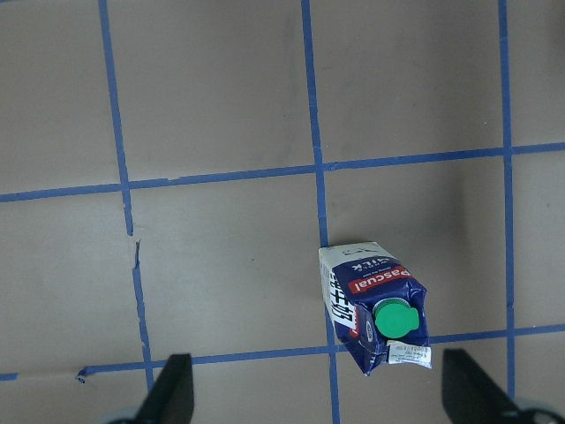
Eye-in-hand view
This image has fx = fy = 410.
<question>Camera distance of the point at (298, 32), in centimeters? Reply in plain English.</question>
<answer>In camera coordinates, the point at (298, 32) has a depth of 49.6 cm.</answer>
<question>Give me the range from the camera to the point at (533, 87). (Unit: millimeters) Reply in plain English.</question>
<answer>Relative to the camera, the point at (533, 87) sits at a depth of 505 mm.</answer>
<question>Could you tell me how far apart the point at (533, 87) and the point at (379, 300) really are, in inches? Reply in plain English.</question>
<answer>The Euclidean distance from the point at (533, 87) to the point at (379, 300) measures 14.1 in.</answer>
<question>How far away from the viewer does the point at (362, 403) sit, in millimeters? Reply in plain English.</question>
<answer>Seen from the camera, the point at (362, 403) lies at a depth of 557 mm.</answer>
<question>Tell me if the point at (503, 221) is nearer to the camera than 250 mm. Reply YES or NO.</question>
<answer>NO</answer>
